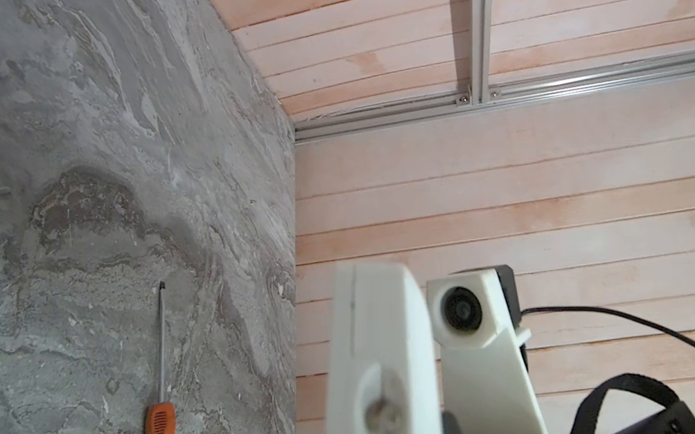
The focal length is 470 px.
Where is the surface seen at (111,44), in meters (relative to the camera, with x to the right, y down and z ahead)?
(-0.209, -0.146, 0.428)

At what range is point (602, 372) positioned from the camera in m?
0.736

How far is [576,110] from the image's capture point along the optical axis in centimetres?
85.2

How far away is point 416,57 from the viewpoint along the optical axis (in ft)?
2.649

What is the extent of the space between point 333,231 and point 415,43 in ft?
1.187

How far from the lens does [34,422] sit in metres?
0.325

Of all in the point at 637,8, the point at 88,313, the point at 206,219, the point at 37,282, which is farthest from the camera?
the point at 637,8

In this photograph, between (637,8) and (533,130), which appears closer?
(637,8)

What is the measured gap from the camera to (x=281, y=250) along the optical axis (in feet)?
2.551

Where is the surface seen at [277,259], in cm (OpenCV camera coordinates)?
(-10.6, 5.9, 75.7)

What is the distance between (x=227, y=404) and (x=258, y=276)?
0.549ft

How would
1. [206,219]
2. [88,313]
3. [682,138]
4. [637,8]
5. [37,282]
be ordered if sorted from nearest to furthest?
[37,282], [88,313], [206,219], [637,8], [682,138]

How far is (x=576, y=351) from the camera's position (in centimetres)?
75.2

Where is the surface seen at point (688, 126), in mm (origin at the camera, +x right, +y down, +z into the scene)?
(629, -156, 792)

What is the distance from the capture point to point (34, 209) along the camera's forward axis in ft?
1.108

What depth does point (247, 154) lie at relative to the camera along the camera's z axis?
2.245ft

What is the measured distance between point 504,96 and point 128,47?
0.664 metres

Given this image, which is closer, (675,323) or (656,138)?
(675,323)

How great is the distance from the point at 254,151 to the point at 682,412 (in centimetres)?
60.3

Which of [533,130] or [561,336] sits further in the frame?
[533,130]

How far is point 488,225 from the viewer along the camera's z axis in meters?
0.842

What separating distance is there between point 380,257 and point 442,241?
4.69 inches
